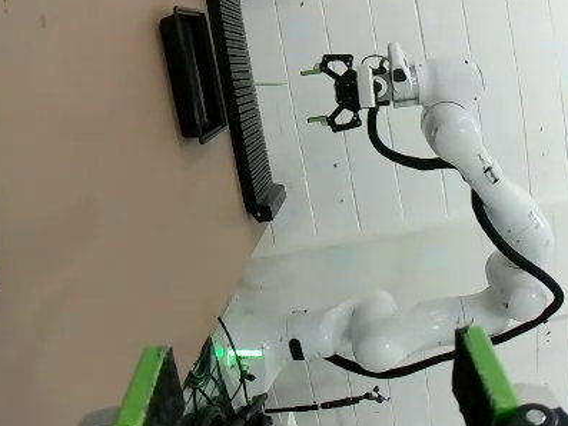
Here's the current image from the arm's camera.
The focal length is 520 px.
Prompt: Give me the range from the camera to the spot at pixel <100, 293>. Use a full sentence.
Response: The camera sees the spot at pixel <100, 293> at a depth of 440 millimeters.

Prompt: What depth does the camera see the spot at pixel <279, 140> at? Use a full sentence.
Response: The estimated depth of the spot at pixel <279, 140> from the camera is 2165 millimeters.

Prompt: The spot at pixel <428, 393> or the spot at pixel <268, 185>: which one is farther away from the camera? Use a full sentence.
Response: Comparing the spot at pixel <428, 393> with the spot at pixel <268, 185>, the object at greater depth is the spot at pixel <428, 393>.

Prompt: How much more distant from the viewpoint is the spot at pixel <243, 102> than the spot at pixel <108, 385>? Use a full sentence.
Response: The spot at pixel <243, 102> is more remote from the camera than the spot at pixel <108, 385> by 556 millimeters.

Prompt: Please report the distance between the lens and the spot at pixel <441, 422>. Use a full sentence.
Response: From the viewpoint of this photo, the spot at pixel <441, 422> is 2439 millimeters away.

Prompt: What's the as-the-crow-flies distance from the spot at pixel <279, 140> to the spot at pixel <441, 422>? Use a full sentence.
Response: The distance of the spot at pixel <279, 140> from the spot at pixel <441, 422> is about 1638 millimeters.

